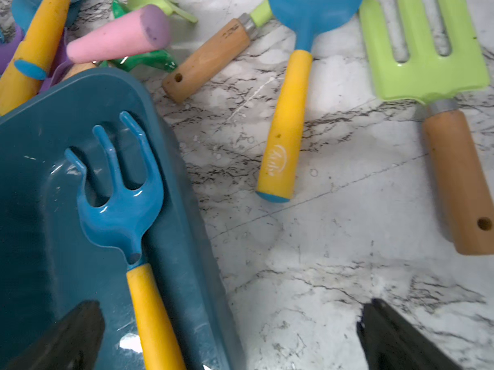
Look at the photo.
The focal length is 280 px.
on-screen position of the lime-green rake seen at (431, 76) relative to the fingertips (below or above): Above.
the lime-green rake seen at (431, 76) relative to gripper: Right by 13.9 centimetres, up by 5.2 centimetres, forward by 13.6 centimetres.
